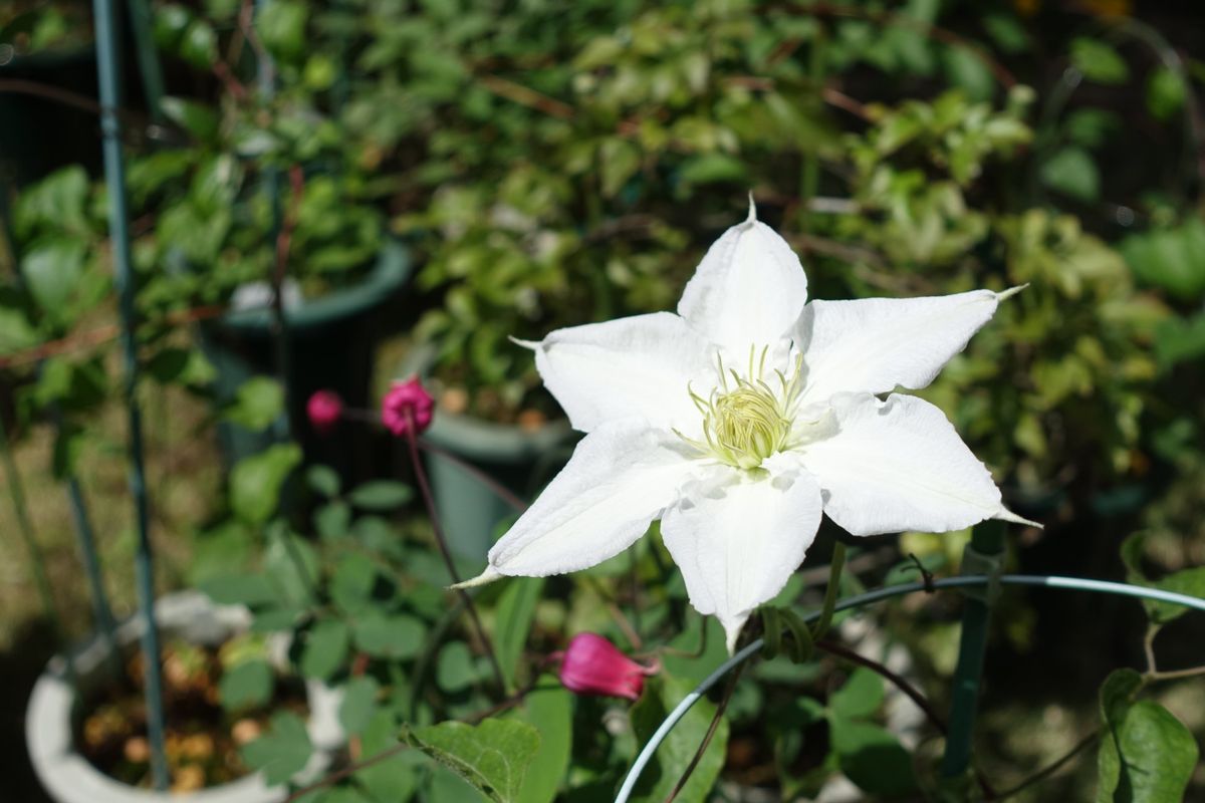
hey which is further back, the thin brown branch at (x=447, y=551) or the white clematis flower The thin brown branch
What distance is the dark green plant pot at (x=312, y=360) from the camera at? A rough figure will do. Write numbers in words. One hundred two centimetres
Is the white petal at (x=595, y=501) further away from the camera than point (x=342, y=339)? No
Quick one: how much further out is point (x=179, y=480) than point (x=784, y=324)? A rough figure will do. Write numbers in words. Sixty-three centimetres
